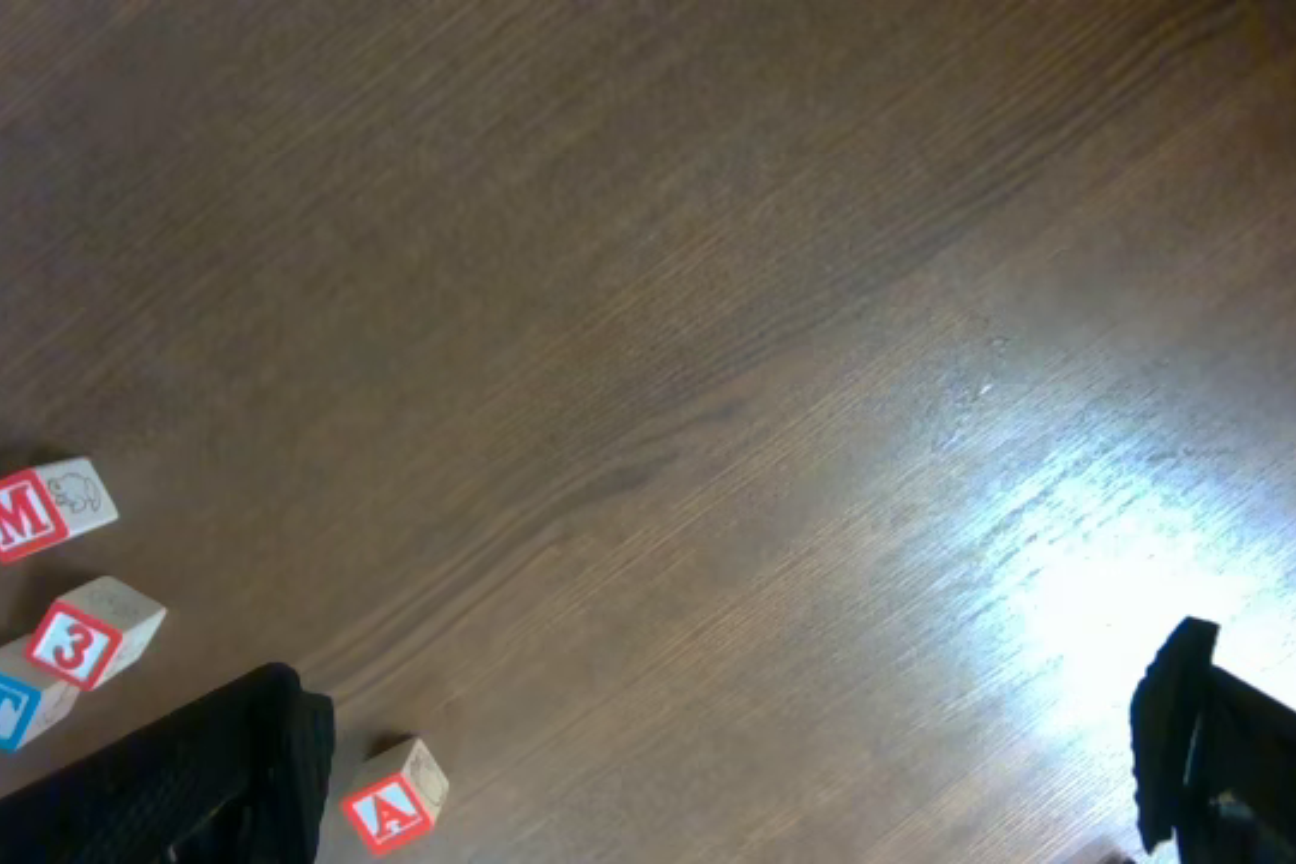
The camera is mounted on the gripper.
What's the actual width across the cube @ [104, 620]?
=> Probably around 3.9 centimetres.
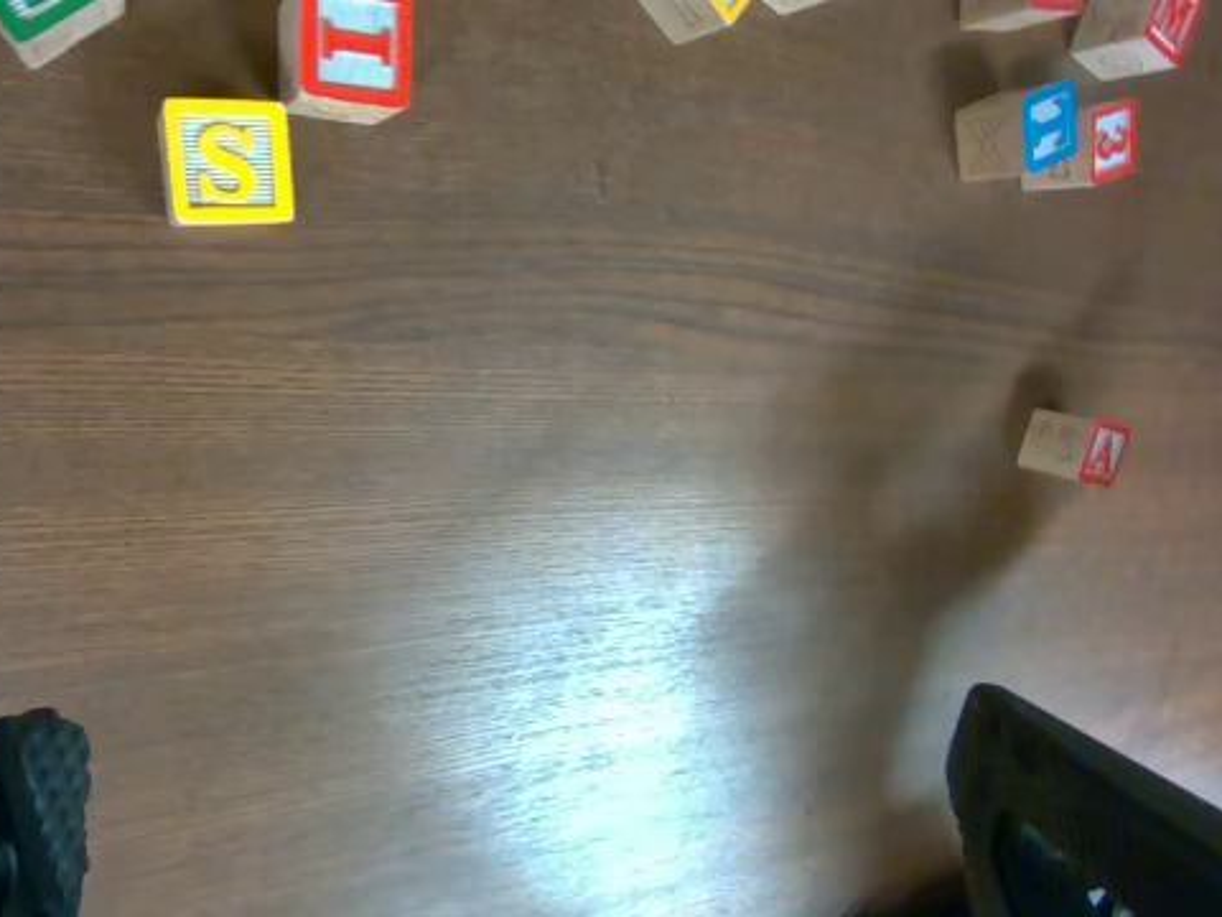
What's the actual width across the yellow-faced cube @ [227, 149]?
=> Probably around 3.1 centimetres.
